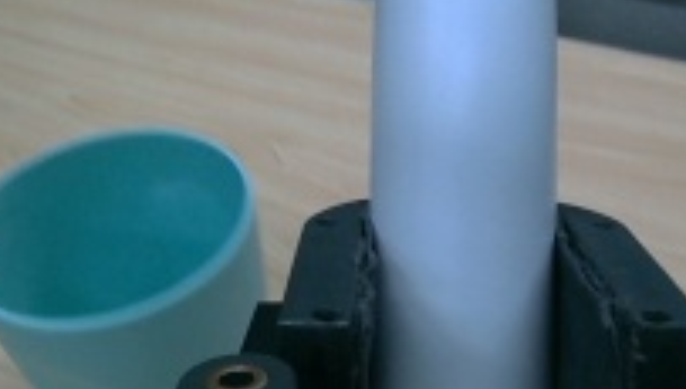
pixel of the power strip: Not in this picture
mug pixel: [109, 275]
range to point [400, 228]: 3.6 inches
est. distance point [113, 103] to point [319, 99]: 4.9 inches
